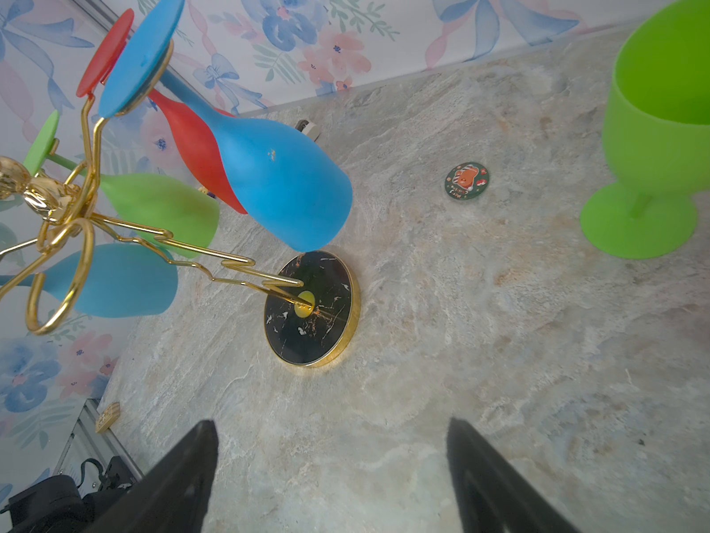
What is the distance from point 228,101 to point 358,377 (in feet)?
2.319

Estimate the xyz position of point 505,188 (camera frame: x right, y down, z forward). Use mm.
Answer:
(170, -83, 355)

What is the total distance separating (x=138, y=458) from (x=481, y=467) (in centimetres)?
65.0

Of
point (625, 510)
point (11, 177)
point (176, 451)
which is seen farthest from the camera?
point (625, 510)

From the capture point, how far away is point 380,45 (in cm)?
48.2

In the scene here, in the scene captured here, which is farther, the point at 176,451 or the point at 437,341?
the point at 437,341

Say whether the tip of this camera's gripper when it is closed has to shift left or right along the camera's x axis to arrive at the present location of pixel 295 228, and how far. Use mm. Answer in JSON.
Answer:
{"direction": "left", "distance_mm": 43}

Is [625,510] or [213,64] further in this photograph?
[213,64]

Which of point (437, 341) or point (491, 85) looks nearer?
point (437, 341)

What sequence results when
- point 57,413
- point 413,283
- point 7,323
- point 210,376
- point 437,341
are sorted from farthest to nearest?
1. point 57,413
2. point 7,323
3. point 210,376
4. point 413,283
5. point 437,341

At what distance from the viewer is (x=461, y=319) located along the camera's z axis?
331mm

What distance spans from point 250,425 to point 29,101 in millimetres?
686

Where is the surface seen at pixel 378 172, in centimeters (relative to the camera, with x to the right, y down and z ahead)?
(3.3, -13.2, 45.2)

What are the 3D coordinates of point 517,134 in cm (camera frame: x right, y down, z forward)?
(19.1, -14.7, 37.1)

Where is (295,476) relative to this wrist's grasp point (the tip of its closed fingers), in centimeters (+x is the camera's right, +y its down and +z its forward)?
(-6.4, 18.9, 26.4)

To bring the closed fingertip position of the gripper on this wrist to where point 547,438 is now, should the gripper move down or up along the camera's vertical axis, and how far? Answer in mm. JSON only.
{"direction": "down", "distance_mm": 87}

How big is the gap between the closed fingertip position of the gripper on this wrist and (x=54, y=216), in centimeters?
22.1

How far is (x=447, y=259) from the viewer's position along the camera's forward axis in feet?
1.180

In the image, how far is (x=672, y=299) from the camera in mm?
264

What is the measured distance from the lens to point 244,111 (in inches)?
29.14

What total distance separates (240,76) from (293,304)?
1.695 ft

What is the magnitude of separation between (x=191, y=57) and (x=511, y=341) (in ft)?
2.577

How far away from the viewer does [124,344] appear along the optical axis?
2.249 feet

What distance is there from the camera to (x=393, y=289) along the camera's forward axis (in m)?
0.379

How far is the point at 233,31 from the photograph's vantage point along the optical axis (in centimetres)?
53.8

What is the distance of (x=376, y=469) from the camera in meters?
0.321

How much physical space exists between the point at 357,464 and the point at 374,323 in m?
0.147
